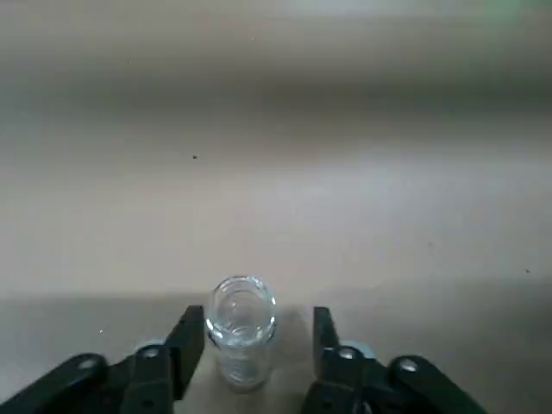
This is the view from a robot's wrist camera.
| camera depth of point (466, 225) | 22.0 centimeters |
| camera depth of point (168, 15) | 36.2 centimeters |
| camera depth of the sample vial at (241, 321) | 12.7 centimeters |
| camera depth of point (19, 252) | 19.8 centimeters |
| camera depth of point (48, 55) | 31.0 centimeters |
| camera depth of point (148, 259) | 19.8 centimeters |
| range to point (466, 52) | 34.2 centimeters |
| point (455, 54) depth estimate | 33.8 centimeters |
